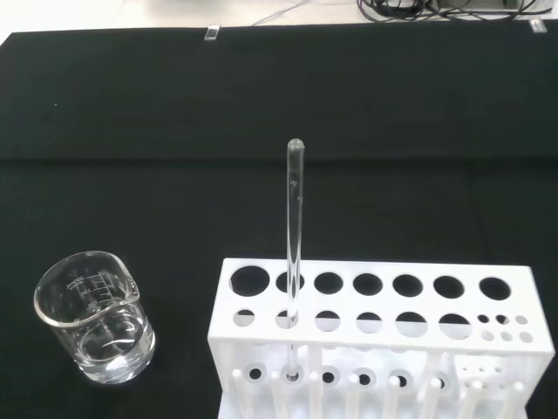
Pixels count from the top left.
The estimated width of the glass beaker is 7cm.
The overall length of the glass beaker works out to 11cm.
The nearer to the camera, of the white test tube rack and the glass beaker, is the white test tube rack.
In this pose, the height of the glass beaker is 10cm.
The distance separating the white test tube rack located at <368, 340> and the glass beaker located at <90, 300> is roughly 23cm.
